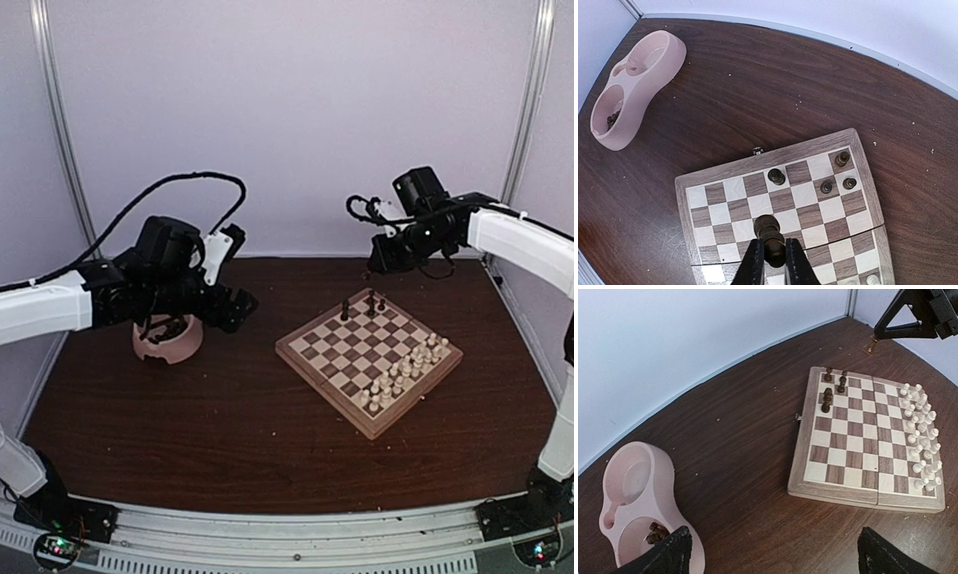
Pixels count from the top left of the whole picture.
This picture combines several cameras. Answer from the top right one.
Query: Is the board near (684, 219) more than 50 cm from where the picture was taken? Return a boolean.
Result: False
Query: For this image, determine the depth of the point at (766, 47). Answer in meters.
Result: It's roughly 0.366 m from the lens.
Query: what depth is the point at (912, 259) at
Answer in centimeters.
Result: The point at (912, 259) sits about 22.3 cm away.
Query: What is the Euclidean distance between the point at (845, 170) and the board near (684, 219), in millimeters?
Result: It's about 246 mm.
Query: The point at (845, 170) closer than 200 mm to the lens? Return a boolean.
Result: False
